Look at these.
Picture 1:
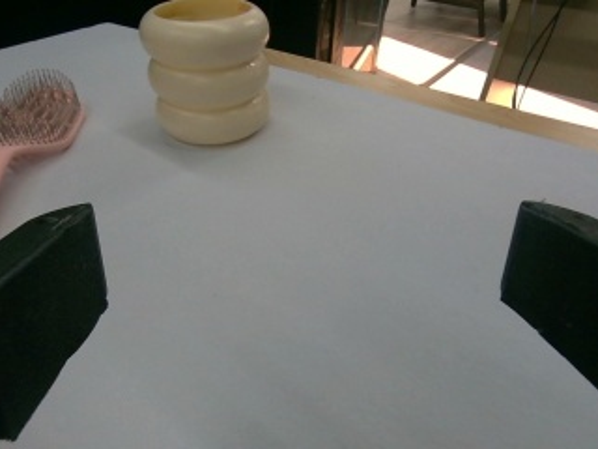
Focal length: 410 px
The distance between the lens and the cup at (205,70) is 304 mm.
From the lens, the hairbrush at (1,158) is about 286 mm away.
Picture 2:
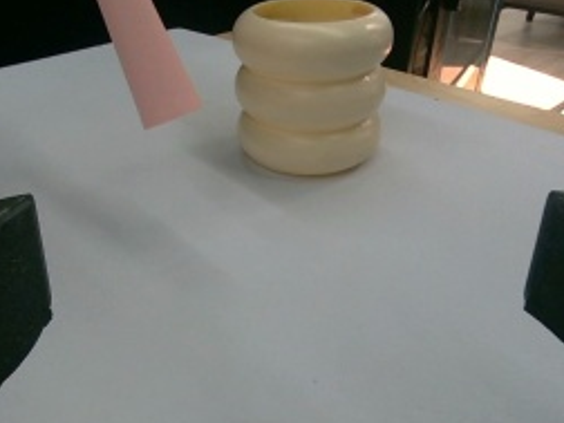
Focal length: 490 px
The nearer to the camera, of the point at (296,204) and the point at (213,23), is the point at (296,204).
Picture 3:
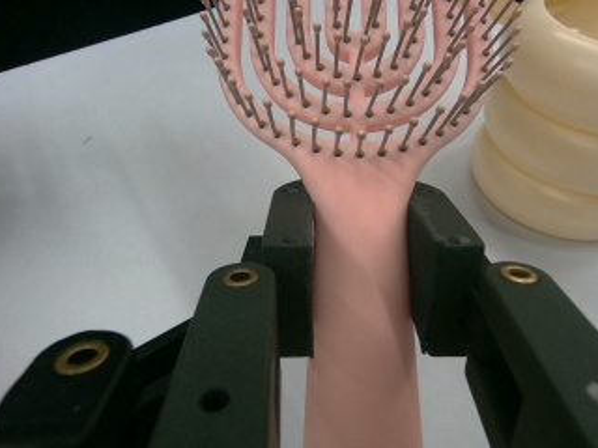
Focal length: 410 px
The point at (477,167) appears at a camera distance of 224 mm.
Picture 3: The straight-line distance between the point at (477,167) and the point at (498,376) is 183 mm.
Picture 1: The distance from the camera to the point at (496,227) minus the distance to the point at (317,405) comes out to 97 mm.
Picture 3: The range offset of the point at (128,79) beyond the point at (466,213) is 131 mm.
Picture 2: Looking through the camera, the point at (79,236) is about 277 mm away.
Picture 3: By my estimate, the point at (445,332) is 75 mm from the camera.
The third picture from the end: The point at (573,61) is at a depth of 1290 mm.
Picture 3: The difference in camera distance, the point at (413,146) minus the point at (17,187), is -188 mm.
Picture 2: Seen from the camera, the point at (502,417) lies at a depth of 186 mm.
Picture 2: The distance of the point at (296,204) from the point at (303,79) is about 76 mm.
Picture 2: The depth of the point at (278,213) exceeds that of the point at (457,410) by 112 mm.
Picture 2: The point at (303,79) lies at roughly 294 mm from the camera.
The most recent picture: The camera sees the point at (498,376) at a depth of 64 mm.
